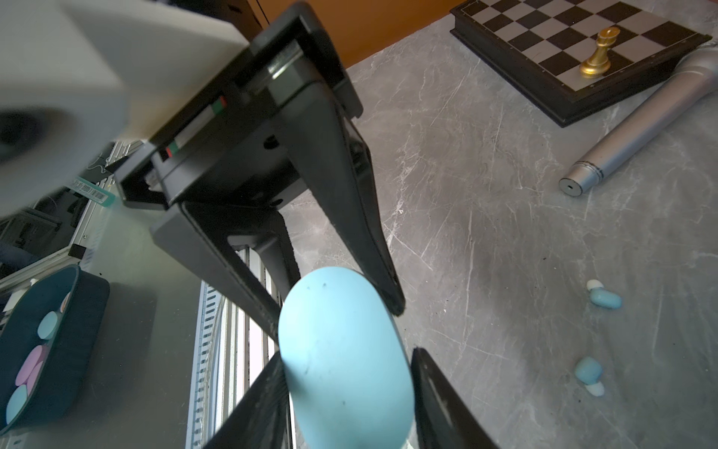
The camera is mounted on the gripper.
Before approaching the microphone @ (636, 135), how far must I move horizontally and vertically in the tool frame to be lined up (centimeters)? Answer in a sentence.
The in-plane displacement from the gripper axis to the microphone @ (636, 135) amounts to 31.6cm right and 3.8cm up.

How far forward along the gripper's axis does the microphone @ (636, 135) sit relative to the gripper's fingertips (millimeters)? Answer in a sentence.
Counting only the direction the gripper points, the microphone @ (636, 135) is ahead of the jaw tips by 218mm.

